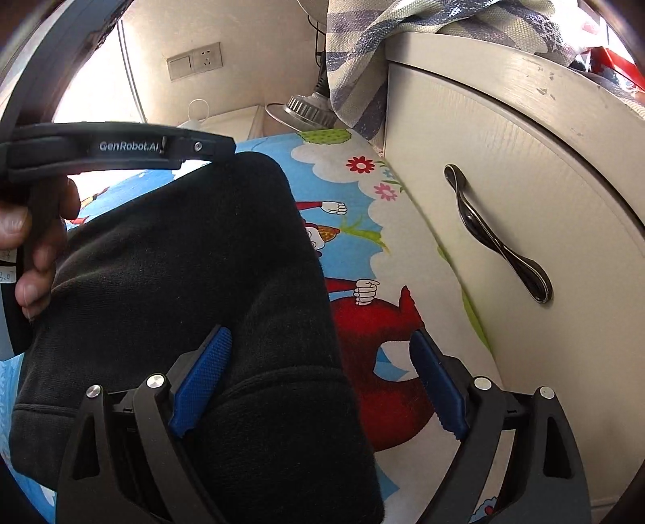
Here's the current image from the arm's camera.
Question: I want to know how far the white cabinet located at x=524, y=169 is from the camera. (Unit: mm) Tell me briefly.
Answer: Looks like 97 mm.

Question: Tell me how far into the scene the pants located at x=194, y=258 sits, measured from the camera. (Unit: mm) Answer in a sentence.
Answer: It's 124 mm away.

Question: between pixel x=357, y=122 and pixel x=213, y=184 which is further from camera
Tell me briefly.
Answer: Pixel x=357, y=122, I'd say.

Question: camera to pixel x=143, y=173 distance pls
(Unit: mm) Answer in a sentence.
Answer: Its depth is about 341 mm.

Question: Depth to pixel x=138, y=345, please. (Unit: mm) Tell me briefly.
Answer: 98 mm.

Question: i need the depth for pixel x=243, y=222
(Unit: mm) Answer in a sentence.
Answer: It's roughly 134 mm from the lens.

